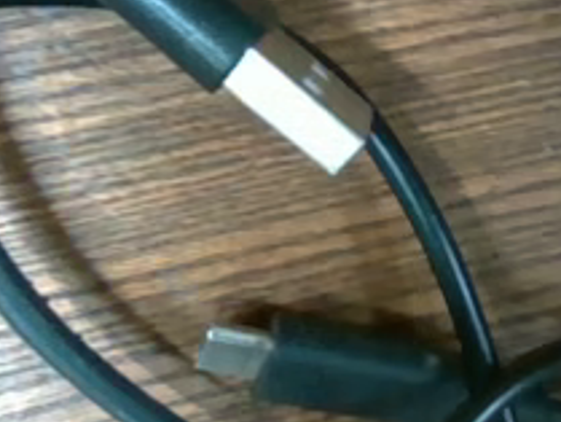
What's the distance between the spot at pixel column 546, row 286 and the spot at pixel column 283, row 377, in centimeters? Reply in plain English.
A straight line from the spot at pixel column 546, row 286 to the spot at pixel column 283, row 377 would be 3.4cm long.
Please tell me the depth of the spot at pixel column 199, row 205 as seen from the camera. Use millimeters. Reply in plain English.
Seen from the camera, the spot at pixel column 199, row 205 lies at a depth of 98mm.
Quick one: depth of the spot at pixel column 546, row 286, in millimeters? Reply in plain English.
Measured from the camera, the spot at pixel column 546, row 286 is 103mm away.
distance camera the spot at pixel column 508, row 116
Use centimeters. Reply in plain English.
In camera coordinates, the spot at pixel column 508, row 116 has a depth of 9.6cm.
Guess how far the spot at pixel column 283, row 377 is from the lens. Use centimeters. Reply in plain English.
Relative to the camera, the spot at pixel column 283, row 377 sits at a depth of 10.0cm.
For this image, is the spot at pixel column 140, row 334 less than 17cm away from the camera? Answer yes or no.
Yes.
